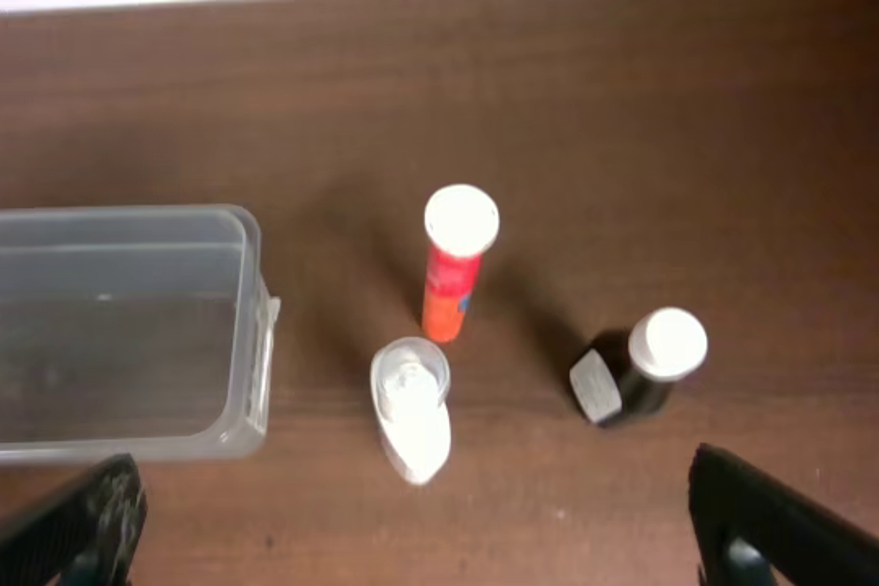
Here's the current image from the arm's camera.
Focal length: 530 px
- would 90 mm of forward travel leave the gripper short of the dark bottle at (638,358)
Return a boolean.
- true
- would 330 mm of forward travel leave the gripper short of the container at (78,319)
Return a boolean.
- false
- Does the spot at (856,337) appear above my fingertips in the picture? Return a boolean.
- true
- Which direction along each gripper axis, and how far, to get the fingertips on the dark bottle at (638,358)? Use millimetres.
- right: 120 mm; down: 67 mm; forward: 152 mm
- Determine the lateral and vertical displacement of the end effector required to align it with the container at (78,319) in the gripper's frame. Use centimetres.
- left: 22.6 cm; down: 10.2 cm
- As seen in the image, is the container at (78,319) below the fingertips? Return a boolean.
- false
